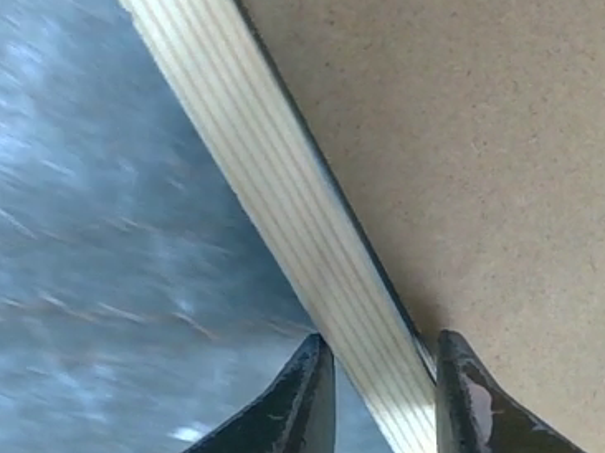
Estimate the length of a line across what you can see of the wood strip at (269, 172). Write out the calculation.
True size ≈ 1.6 cm
Opposite edges: (236, 193), (314, 146)
Size in pixels = √((314 − 236)² + (193 − 146)²) = 91 px
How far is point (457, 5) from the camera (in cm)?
13.4
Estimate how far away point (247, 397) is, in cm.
15.9
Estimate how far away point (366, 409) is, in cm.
16.8
